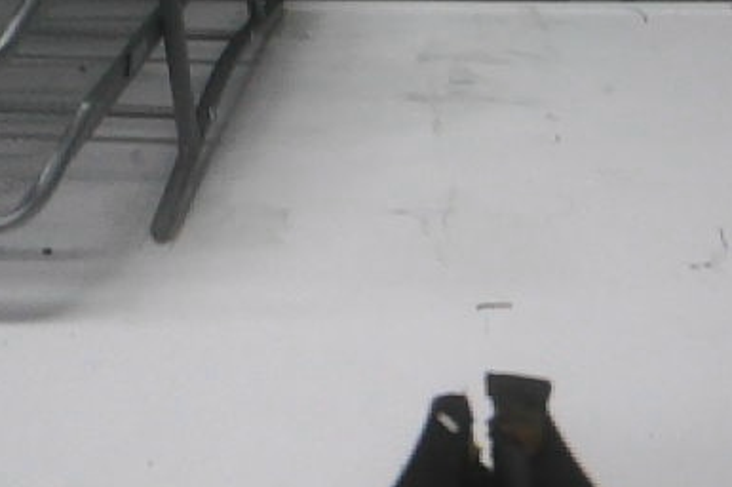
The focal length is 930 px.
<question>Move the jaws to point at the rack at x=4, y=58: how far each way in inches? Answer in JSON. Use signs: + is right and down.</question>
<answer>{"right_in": -7, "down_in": 0}</answer>
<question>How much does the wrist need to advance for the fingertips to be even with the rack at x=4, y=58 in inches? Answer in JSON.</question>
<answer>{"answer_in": 9}</answer>
